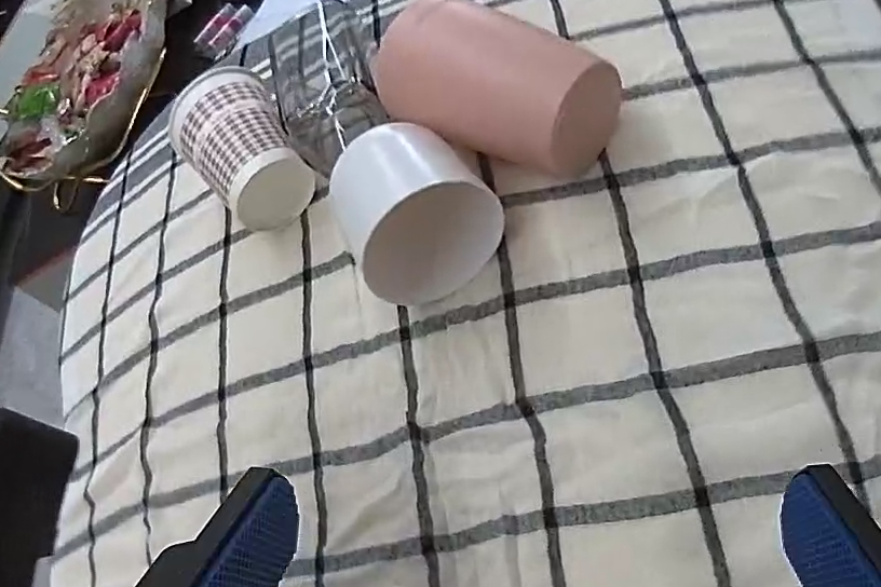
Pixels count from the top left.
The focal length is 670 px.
(1) A cursor meant for the checked paper cup at pixel x=238, y=161 was placed on the white cup at pixel x=417, y=223 by mistake. Which direction, as seen in this photo, corrects it: right or left?
Solution: left
(2) A bar sliding in from the left side of the image would reach which one last, the pink cup at pixel x=495, y=85 or the checked paper cup at pixel x=238, y=161?
Solution: the pink cup
(3) Moving sideways at a steady speed, the snack tray at pixel x=77, y=79 would exit the picture slowest by heading which way, left or right?
Solution: right
